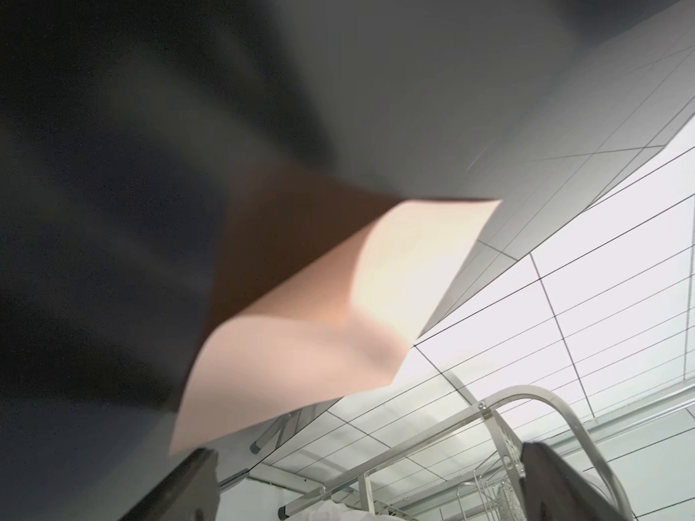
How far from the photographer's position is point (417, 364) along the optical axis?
1.405 feet

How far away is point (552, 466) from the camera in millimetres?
82

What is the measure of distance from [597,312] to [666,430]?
0.369m

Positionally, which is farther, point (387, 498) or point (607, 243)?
point (387, 498)

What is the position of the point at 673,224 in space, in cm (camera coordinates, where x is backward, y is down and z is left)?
(-34.3, -3.5, -33.7)

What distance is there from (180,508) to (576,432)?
383mm

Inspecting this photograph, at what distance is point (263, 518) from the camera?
443 mm

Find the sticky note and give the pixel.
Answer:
(329, 320)

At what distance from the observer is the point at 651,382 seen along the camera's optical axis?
1.848 feet

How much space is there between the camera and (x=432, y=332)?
39.2 centimetres

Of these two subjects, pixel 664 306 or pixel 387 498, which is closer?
pixel 664 306

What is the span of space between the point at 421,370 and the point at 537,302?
0.160 metres

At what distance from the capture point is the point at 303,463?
0.537 metres

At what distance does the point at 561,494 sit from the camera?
0.078m

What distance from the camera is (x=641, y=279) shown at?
1.277 feet

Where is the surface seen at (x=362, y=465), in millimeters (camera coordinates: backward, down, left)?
(-445, 257, -21)

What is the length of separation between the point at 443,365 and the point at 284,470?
0.309 meters

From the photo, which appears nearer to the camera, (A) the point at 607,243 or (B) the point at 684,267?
(A) the point at 607,243
